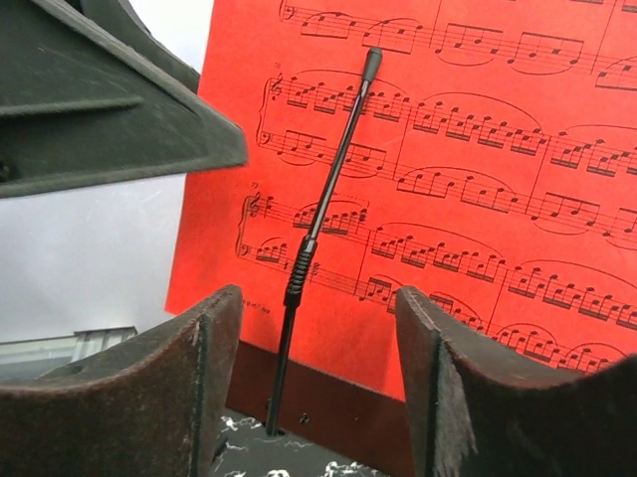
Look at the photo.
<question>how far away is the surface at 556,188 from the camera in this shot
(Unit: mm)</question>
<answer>Approximately 134 millimetres.</answer>
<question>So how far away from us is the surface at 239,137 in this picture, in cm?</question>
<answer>Approximately 14.1 centimetres.</answer>
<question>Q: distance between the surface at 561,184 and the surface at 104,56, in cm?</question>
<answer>Approximately 14.5 centimetres.</answer>
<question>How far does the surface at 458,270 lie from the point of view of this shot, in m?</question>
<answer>Approximately 0.148 metres.</answer>
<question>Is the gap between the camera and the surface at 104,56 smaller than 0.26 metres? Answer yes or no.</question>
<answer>Yes.</answer>
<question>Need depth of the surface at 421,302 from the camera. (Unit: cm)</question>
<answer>Approximately 11.9 centimetres.</answer>
